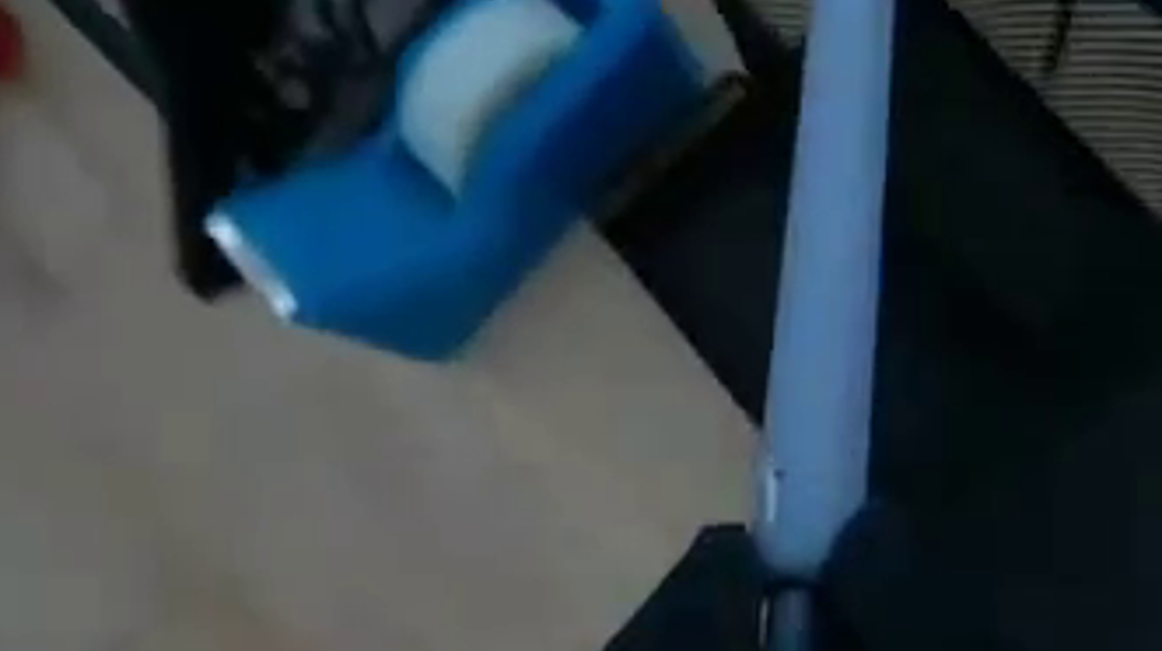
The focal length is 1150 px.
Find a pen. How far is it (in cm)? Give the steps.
Position in the image: (834, 190)
Edges: (782, 247), (883, 257)
Size in pixels = √((883 - 782)² + (257 - 247)²) = 101 px
Real size ≈ 1.0 cm
Distance from the camera = focal length · real size / size in pixels = 1150 · 1.0 / 101 = 11.4 cm
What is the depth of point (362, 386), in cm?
49.8
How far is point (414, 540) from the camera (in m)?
0.483
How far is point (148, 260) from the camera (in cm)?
53.7
